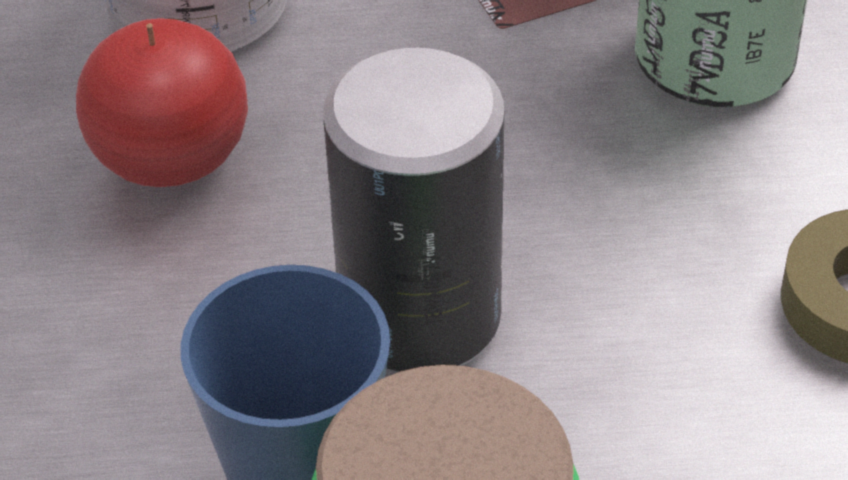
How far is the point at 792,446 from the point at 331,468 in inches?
8.42

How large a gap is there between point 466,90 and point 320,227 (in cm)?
14.5

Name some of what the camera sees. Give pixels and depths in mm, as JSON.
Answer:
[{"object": "can", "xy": [420, 199], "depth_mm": 680}]

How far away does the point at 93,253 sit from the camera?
31.79 inches

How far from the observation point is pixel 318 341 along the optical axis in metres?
0.705

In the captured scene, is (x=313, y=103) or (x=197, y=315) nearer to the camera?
(x=197, y=315)

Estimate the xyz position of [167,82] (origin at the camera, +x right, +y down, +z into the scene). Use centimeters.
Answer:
(-10.6, -6.5, 78.6)

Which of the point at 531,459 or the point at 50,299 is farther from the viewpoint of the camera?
the point at 50,299

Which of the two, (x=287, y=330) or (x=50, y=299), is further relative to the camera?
(x=50, y=299)

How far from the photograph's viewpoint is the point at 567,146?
84.5cm

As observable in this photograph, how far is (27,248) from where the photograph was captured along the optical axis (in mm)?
810

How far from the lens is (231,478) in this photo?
0.688m

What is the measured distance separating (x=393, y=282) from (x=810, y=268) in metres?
0.176

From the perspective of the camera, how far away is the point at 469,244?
707 millimetres

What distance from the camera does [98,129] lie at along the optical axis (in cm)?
79.5

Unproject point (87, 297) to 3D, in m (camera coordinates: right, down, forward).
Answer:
(-0.140, 0.024, 0.791)

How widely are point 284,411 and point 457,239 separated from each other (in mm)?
97

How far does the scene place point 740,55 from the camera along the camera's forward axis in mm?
830
